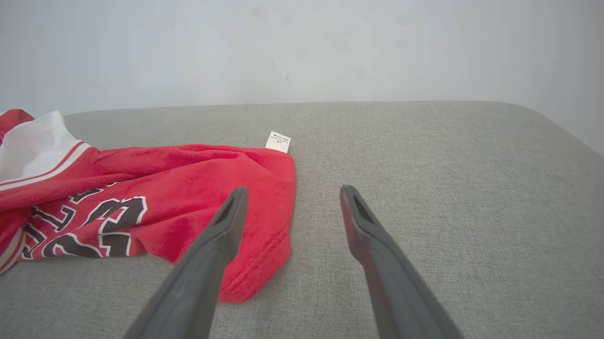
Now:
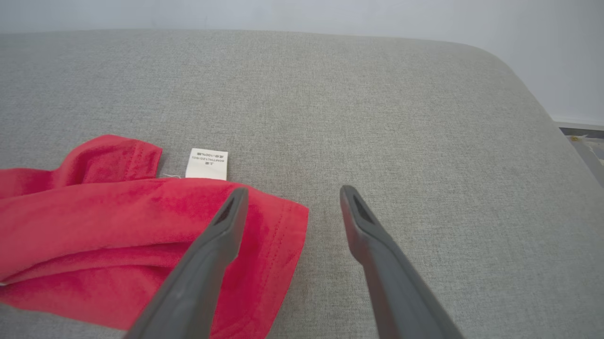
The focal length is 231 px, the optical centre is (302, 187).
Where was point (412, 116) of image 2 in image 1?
[460, 143]
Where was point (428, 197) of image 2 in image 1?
[483, 191]
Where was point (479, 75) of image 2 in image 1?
[513, 119]
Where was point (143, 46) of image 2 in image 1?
[257, 110]
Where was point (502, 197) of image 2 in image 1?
[550, 193]
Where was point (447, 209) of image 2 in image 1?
[502, 199]
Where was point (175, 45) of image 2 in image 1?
[278, 109]
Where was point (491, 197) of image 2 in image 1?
[540, 193]
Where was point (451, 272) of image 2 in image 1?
[514, 240]
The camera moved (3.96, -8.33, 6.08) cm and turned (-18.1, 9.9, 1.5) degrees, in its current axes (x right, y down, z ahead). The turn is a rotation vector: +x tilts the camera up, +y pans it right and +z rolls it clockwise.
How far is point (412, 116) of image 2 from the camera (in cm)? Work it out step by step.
Match in image 1: (460, 143)
Lens distortion: small
Without the rotation = (460, 143) rotated by (18.1, -9.9, -1.5) degrees = (419, 65)
Disparity in y = 65 - 116 = -51 px
Pixels from centre = 65 - 187 = -122 px
Depth = (focal length × move down - pixels from centre × move ahead) / disparity = (231 × (-8.33) - (-122) × 6.08) / (-51) = (-1924.23 - (-741.76)) / (-51) = -1182.47 / (-51) = 23.2 cm
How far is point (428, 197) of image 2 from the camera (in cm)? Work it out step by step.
Match in image 1: (483, 191)
Lens distortion: small
Without the rotation = (483, 191) rotated by (18.1, -9.9, -1.5) degrees = (431, 115)
Disparity in y = 115 - 197 = -82 px
Pixels from centre = 115 - 187 = -72 px
Depth = (focal length × move down - pixels from centre × move ahead) / disparity = (231 × (-8.33) - (-72) × 6.08) / (-82) = (-1924.23 - (-437.76)) / (-82) = -1486.47 / (-82) = 18.1 cm
